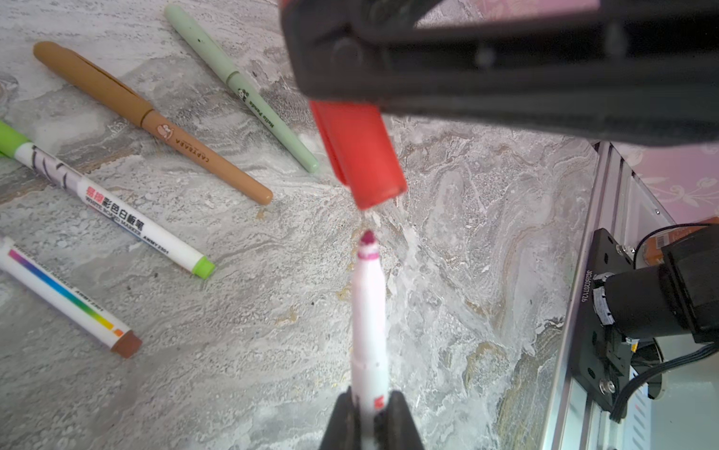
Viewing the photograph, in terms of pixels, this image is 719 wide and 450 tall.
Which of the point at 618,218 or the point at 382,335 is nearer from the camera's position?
the point at 382,335

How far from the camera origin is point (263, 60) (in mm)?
253

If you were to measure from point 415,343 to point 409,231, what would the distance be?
0.265 feet

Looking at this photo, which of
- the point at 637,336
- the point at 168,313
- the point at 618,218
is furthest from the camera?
the point at 618,218

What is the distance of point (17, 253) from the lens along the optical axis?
0.143 meters

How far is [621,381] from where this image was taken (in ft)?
0.969

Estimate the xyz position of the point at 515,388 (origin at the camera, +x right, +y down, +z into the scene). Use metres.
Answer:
(0.126, 0.123, 0.252)

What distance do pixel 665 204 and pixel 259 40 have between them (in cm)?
67.5

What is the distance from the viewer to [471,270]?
0.902 feet

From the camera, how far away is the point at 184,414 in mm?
157

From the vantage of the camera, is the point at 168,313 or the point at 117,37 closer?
the point at 168,313

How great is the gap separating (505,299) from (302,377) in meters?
0.191

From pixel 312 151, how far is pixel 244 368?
144mm

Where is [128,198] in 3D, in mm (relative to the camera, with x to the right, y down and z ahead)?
(-124, -13, 178)

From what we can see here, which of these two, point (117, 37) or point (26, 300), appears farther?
point (117, 37)

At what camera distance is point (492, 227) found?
0.308 meters

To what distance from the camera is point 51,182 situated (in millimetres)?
166

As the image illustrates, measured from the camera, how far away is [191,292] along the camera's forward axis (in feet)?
0.577

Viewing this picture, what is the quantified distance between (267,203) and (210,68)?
99 millimetres

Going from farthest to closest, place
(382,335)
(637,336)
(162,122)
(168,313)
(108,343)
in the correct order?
1. (637,336)
2. (162,122)
3. (168,313)
4. (108,343)
5. (382,335)

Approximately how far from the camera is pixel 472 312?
0.850 feet

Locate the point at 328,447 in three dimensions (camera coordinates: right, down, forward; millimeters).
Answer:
(-7, 47, 72)

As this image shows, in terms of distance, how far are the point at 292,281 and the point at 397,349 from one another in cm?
8.3
